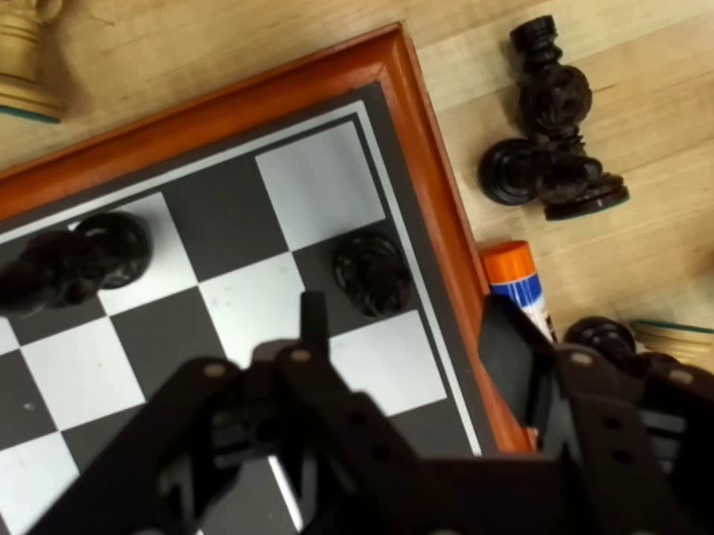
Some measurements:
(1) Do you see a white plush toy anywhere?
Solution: No
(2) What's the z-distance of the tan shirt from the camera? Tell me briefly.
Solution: I can't spot any tan shirt.
